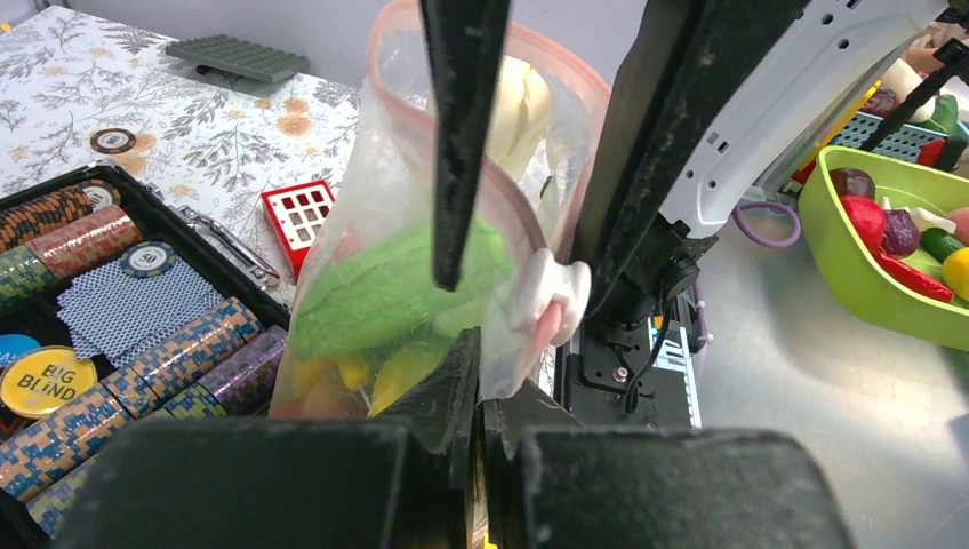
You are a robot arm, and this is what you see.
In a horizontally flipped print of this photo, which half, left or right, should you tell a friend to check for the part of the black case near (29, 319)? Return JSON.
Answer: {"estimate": "right"}
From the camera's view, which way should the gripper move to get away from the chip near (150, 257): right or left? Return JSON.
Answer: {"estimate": "right"}
